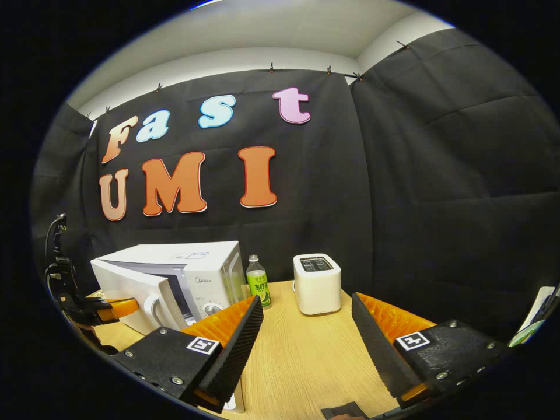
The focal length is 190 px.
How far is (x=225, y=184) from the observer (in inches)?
30.68

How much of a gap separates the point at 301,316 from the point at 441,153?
795 mm

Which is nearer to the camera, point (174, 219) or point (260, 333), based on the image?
point (260, 333)

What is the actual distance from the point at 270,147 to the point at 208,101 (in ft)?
1.573

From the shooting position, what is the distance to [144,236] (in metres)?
0.745

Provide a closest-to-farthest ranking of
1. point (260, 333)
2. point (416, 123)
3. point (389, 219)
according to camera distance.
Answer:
point (260, 333), point (416, 123), point (389, 219)

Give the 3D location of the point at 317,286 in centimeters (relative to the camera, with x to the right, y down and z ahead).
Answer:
(9.0, 21.9, 43.0)

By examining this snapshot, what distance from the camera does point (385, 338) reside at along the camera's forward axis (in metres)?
0.065

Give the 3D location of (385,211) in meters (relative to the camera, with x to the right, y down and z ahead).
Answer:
(0.490, 0.006, 0.772)

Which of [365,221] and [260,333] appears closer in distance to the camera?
[260,333]

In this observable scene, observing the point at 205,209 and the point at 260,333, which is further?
the point at 205,209

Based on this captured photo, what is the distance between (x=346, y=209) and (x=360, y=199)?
3.64 inches

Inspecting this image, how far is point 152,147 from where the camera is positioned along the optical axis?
0.750 m

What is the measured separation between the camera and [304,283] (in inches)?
17.17

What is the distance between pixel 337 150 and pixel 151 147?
94.7 centimetres

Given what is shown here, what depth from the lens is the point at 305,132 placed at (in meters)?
0.818

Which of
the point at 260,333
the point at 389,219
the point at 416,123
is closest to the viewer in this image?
the point at 260,333

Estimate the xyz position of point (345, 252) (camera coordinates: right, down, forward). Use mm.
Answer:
(301, 229, 812)

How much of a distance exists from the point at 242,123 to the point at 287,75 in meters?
0.472

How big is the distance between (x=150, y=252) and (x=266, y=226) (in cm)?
48.4

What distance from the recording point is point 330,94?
0.840m

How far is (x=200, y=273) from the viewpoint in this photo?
12.28 inches

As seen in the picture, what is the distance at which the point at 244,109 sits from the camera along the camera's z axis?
793mm
